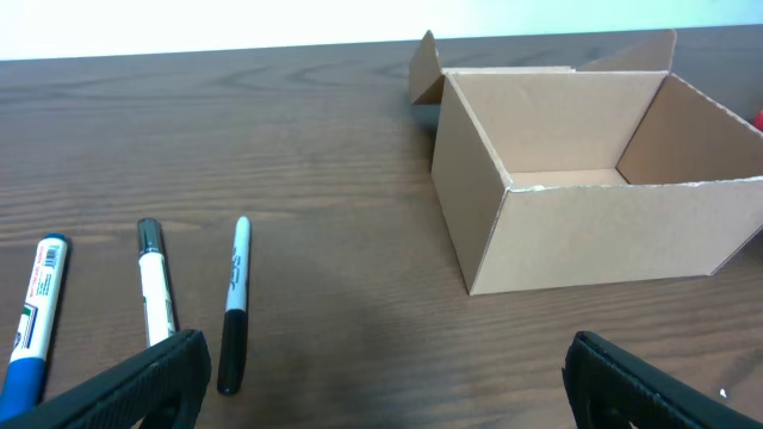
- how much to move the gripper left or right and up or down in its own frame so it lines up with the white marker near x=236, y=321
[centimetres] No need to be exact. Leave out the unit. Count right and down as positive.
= [-9, +9]
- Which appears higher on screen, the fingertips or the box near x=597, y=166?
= the box near x=597, y=166
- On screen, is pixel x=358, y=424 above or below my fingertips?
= below
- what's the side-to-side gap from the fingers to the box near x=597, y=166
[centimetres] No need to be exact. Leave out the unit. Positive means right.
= +21
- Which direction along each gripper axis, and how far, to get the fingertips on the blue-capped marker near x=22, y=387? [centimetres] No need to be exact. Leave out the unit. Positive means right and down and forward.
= [-19, +10, +7]
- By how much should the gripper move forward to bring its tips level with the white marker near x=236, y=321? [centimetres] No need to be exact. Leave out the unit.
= 11
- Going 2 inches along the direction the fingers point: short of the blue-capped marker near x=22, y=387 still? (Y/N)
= Y
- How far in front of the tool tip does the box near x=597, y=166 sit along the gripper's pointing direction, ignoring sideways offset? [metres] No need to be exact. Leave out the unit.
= 0.30
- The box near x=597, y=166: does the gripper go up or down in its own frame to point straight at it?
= down
